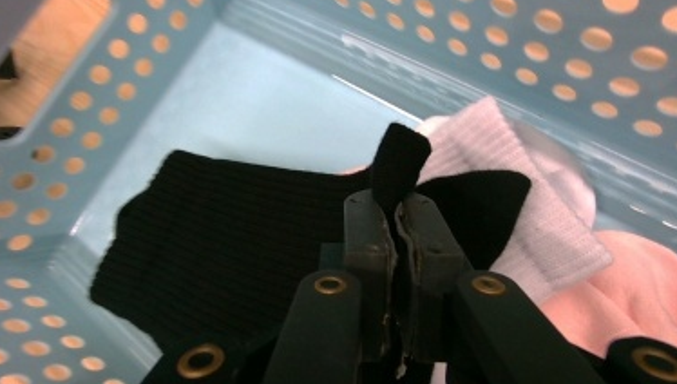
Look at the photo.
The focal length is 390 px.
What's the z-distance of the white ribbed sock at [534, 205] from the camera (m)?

about 0.130 m

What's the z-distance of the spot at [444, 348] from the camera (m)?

about 0.078 m

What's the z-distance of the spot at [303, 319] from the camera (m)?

about 0.062 m

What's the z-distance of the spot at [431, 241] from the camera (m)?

about 0.080 m

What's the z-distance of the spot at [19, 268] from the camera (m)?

about 0.195 m

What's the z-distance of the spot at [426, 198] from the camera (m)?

about 0.105 m

